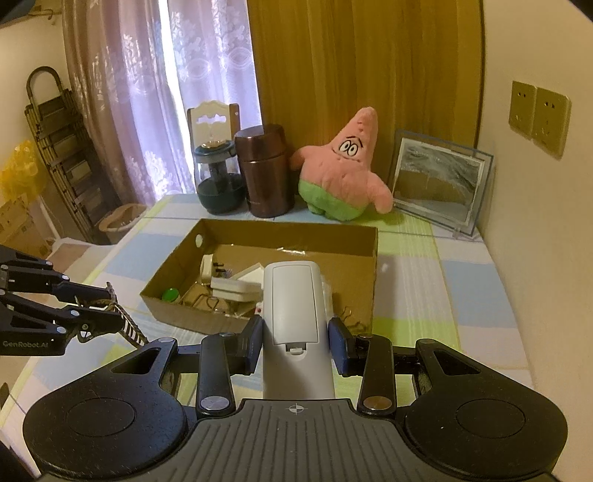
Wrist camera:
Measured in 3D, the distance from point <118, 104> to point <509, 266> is 215.4 cm.
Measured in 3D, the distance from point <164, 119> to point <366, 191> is 151.7 cm.
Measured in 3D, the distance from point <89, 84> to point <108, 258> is 182.7 cm.
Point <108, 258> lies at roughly 55.6 cm from the camera.
